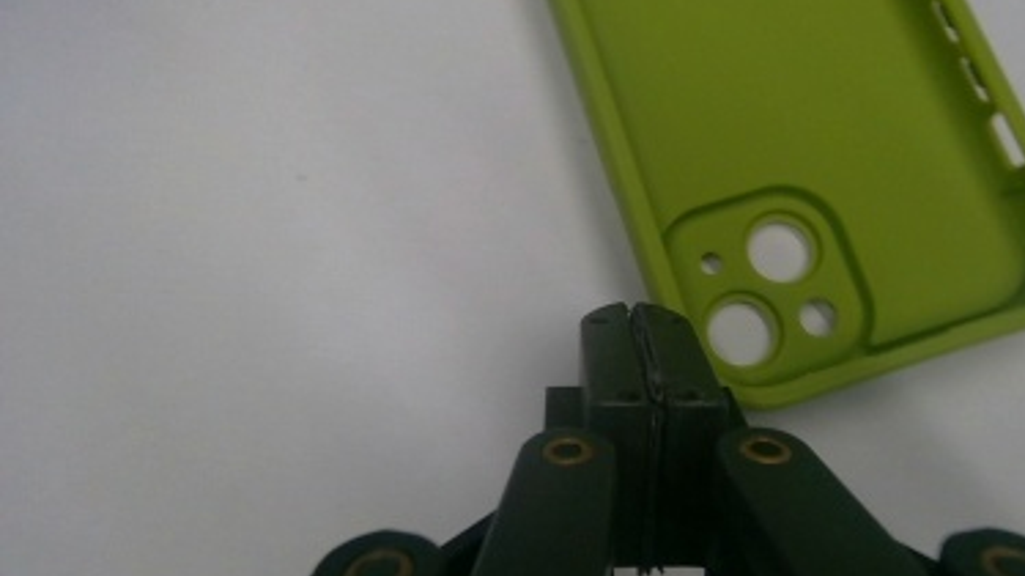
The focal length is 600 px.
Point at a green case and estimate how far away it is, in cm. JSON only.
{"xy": [853, 226], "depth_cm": 11.8}
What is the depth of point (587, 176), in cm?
12.3
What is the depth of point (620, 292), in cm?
11.8
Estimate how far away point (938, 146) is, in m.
0.122
